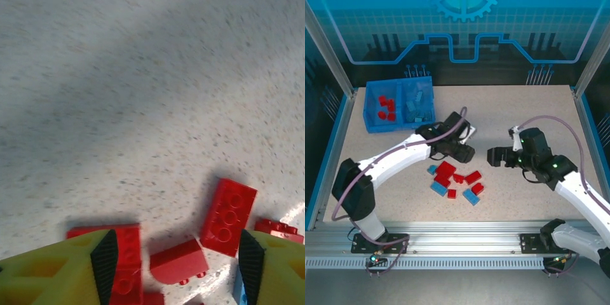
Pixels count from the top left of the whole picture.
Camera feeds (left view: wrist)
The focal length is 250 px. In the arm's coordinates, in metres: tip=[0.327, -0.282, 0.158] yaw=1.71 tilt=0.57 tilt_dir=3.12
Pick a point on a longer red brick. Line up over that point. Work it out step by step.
Longer red brick: at (229, 207)
Where the gripper would land: (163, 201)
Offset right in the picture ~ 0.058 m
Offset up in the picture ~ -0.003 m
Picture right, in the arm's axes = (cos(yaw), sin(yaw)) = (cos(1.71), sin(1.71)) = (-0.139, 0.990)
Picture up, in the arm's axes = (-sin(yaw), cos(yaw)) = (-0.990, -0.139)
Move = offset right * picture right + offset up * picture up = 0.058 * (-0.139, 0.990) + (-0.003) * (-0.990, -0.139) = (-0.005, 0.058) m
New position = tip + move = (0.327, -0.282) + (-0.005, 0.058) = (0.322, -0.224) m
Length of the move = sqrt((-0.005)**2 + 0.058**2) = 0.058 m
Lined up already (within 0.02 m)? 0.058 >= 0.02, so no
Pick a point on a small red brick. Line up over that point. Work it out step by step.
Small red brick: at (178, 260)
Where the gripper would land: (163, 201)
Offset right in the picture ~ 0.012 m
Offset up in the picture ~ -0.045 m
Picture right, in the arm's axes = (cos(yaw), sin(yaw)) = (cos(1.71), sin(1.71)) = (-0.139, 0.990)
Picture up, in the arm's axes = (-sin(yaw), cos(yaw)) = (-0.990, -0.139)
Move = offset right * picture right + offset up * picture up = 0.012 * (-0.139, 0.990) + (-0.045) * (-0.990, -0.139) = (0.043, 0.018) m
New position = tip + move = (0.327, -0.282) + (0.043, 0.018) = (0.370, -0.264) m
Length of the move = sqrt(0.043**2 + 0.018**2) = 0.047 m
Lined up already (within 0.02 m)? 0.047 >= 0.02, so no
